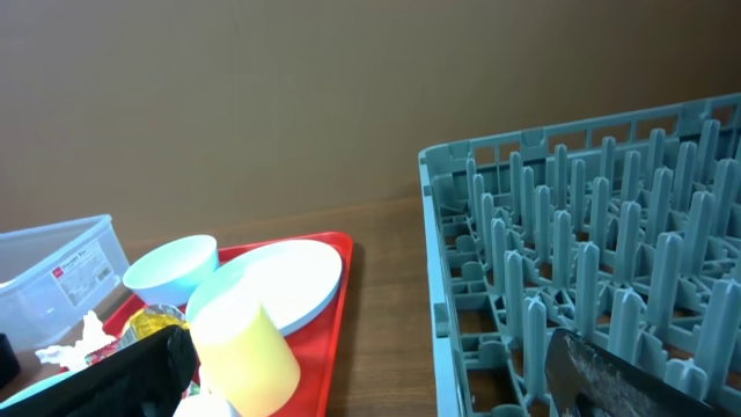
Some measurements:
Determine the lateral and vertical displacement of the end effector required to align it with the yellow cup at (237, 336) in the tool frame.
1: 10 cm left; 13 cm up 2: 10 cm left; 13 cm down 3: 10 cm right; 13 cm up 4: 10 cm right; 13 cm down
2
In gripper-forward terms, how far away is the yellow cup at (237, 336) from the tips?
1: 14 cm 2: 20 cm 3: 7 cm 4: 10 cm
1
